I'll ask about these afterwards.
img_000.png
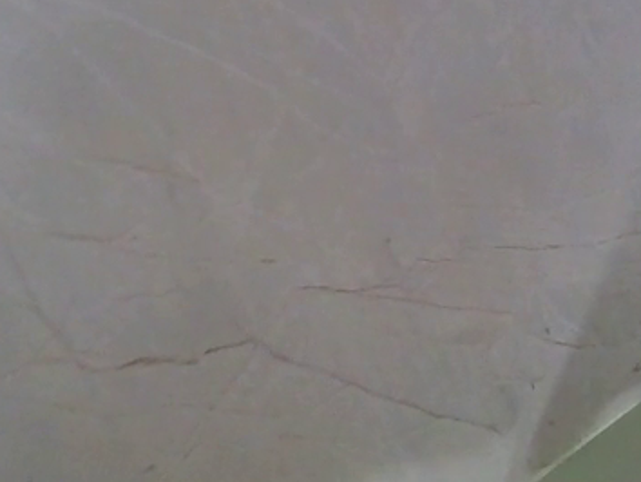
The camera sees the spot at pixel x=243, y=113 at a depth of 15.9 cm.
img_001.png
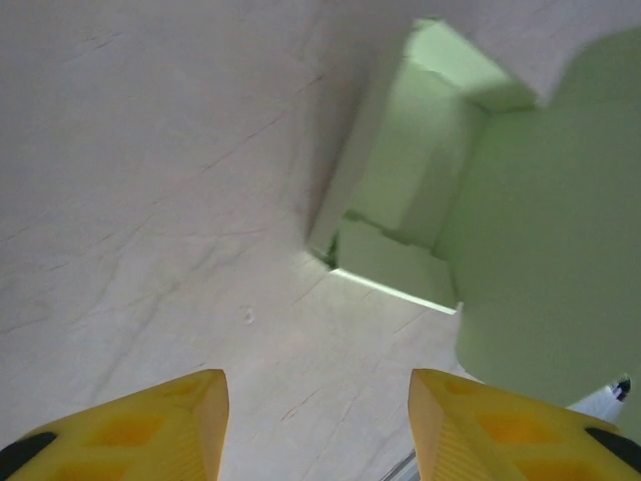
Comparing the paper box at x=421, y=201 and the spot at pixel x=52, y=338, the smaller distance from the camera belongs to the spot at pixel x=52, y=338.
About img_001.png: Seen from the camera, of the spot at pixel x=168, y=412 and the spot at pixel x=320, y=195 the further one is the spot at pixel x=320, y=195.
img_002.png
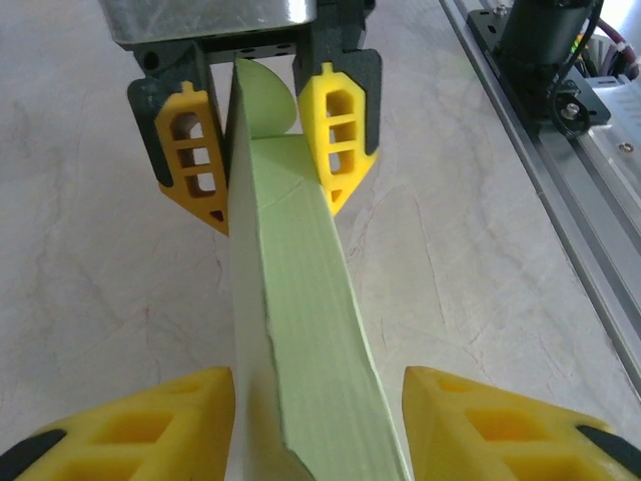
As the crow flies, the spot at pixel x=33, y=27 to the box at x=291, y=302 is 56.3 cm.
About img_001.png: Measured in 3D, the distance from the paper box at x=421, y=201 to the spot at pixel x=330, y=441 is 18.3 cm.
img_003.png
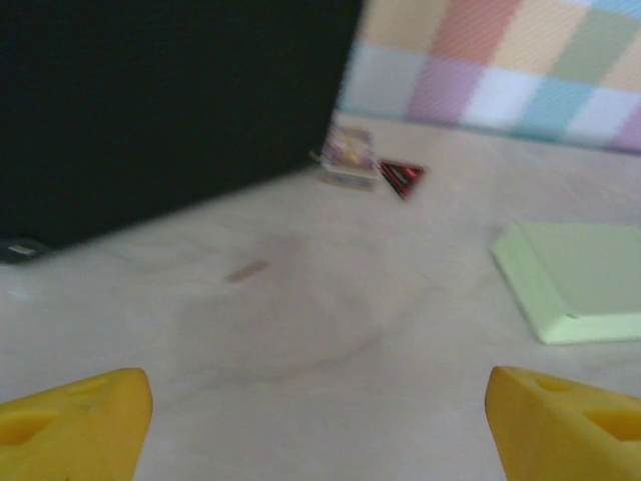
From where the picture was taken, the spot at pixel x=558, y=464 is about 6.8 cm away.
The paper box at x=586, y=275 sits 34.2 cm from the camera.
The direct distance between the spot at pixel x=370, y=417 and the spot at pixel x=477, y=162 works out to 36.5 cm.
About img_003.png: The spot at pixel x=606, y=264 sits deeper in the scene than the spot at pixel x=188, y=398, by 10.2 cm.
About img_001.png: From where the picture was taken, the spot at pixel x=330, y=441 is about 26.8 cm away.
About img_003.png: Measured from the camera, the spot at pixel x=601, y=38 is 49.7 cm away.
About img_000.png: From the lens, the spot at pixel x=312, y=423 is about 15.1 cm away.
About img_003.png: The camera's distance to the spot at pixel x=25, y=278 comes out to 28.5 cm.
